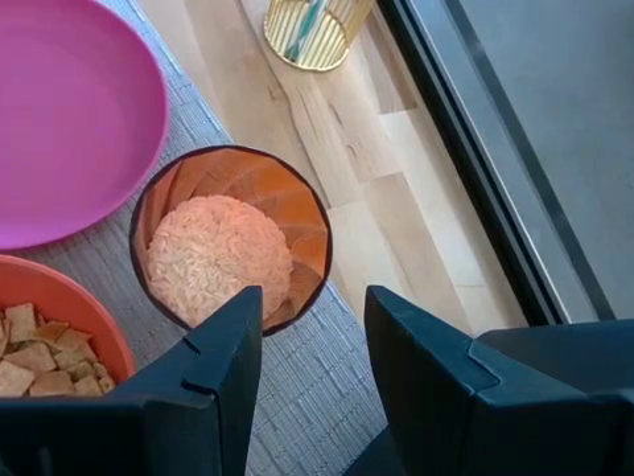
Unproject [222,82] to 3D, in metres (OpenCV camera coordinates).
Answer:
(-0.077, -0.127, 0.344)

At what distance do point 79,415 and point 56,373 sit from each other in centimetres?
22.3

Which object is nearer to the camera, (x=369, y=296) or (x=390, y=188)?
(x=369, y=296)

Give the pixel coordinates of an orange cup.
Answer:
(230, 251)

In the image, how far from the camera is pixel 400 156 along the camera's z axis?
37.7 centimetres

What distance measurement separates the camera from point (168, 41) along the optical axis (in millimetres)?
339

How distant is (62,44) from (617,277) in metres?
1.836

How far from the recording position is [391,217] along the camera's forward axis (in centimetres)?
35.6

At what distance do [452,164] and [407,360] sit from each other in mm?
338

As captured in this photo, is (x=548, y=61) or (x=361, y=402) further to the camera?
(x=548, y=61)

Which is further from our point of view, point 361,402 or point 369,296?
point 361,402

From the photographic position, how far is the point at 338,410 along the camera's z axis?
0.291 metres

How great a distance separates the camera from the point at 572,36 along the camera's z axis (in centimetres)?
197.5

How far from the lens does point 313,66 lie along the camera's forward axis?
1.206ft

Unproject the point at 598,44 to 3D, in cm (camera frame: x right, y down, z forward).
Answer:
(125.6, -86.6, 201.2)

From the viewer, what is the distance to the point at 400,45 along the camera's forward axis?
1.363 ft

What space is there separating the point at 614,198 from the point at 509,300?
168.3cm

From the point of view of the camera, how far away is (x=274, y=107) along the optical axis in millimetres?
352
